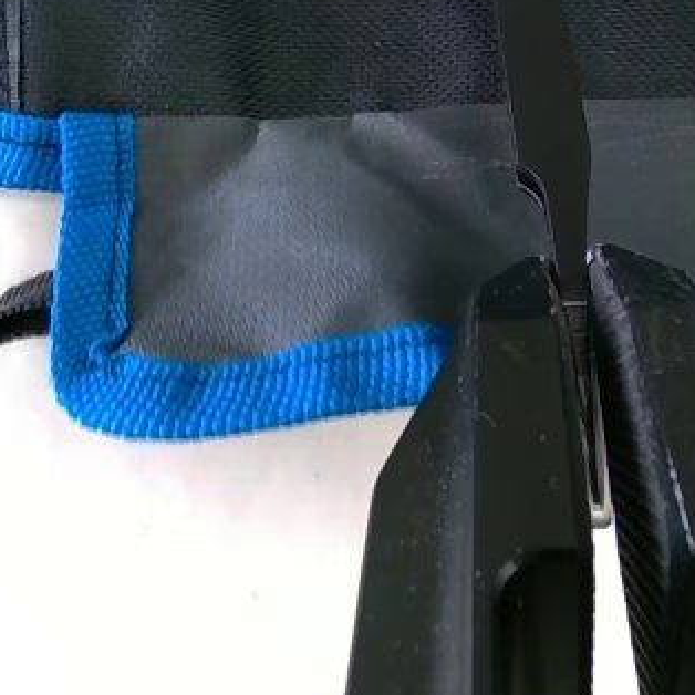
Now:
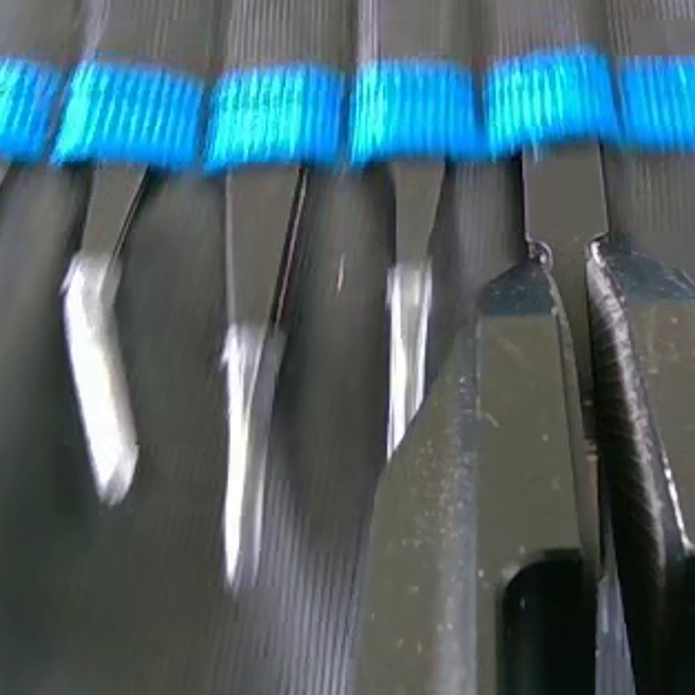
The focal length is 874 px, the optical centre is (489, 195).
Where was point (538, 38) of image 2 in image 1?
out of view
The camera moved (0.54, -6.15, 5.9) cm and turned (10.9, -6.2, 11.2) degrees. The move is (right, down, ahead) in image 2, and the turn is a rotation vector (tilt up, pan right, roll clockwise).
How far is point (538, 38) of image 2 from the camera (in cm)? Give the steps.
In image 1: out of view, so can't triangulate
Depth by eye ≈ 12.2 cm
